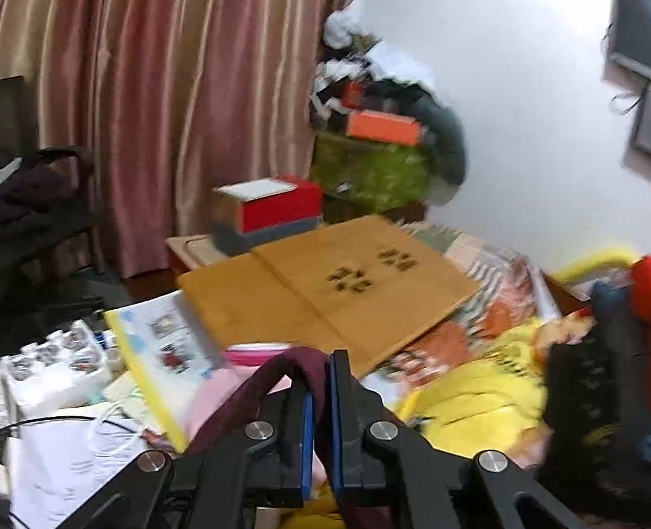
Operator: i need the depth for pixel (604,419)
Answer in a sentence.
Robot: It's 9.5 in away.
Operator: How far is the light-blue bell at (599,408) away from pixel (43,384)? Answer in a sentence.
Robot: This photo doesn't show any light-blue bell.
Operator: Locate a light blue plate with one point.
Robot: I don't see a light blue plate.
Operator: How much distance separates the camera from pixel (442,283)? Answer in a sentence.
Robot: The camera is 25.4 in from pixel (442,283).
